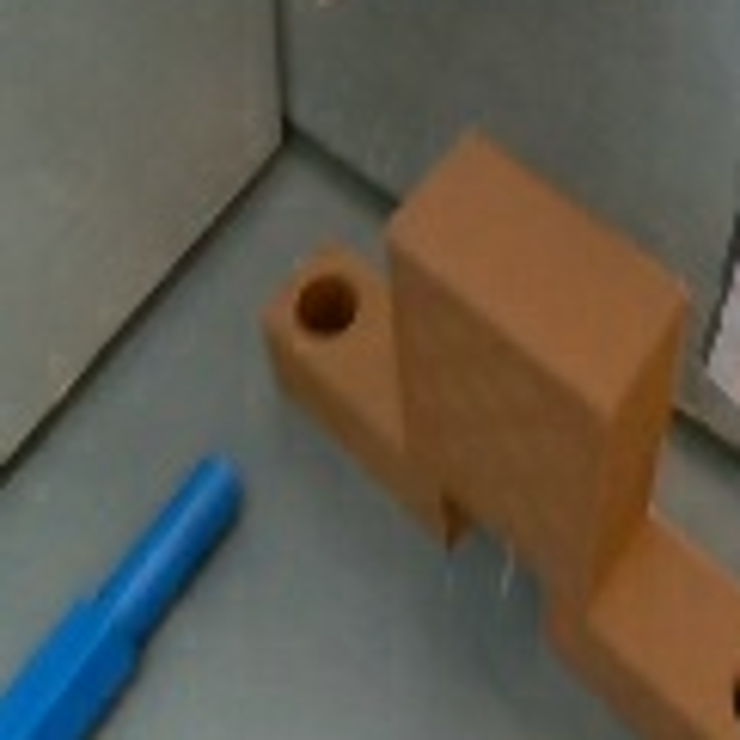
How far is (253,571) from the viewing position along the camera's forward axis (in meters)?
0.291

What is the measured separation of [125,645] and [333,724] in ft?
0.191

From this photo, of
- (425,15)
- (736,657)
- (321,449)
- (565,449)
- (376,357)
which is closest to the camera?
(565,449)

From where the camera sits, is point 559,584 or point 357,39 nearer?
point 559,584

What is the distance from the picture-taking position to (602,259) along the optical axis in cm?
20.0

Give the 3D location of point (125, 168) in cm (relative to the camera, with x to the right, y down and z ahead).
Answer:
(-8.0, -5.1, 32.6)

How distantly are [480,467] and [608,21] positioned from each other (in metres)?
0.126

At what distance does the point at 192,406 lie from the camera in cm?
32.0

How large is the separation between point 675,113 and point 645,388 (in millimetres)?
114

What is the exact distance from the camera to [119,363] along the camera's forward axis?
33.1cm

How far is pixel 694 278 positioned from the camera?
284 millimetres

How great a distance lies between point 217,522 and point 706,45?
0.181 metres

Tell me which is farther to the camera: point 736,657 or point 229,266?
point 229,266

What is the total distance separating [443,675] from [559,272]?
10.8 cm

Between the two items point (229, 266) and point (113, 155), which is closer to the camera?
point (113, 155)

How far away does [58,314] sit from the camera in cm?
31.7

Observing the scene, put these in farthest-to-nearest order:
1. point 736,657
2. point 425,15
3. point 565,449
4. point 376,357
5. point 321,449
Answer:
point 425,15 → point 321,449 → point 376,357 → point 736,657 → point 565,449

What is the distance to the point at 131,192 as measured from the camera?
0.328 metres

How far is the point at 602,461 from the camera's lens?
19.5 cm

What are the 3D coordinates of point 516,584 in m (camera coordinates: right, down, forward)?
(0.043, 0.047, 0.280)

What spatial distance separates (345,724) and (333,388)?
71mm

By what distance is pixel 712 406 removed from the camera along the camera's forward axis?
0.284m

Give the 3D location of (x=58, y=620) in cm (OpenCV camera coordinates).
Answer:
(-9.0, 5.4, 29.1)
